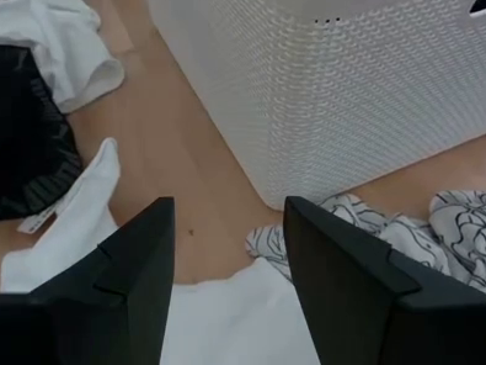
The white garment there at <71, 228> is positioned to the gripper's left.
For the fingers to point right at the white garment there at <71, 228>, the wrist-cam view says move down.
Counting only the direction the gripper points, the white garment there at <71, 228> is ahead of the jaw tips by 6.0 inches.
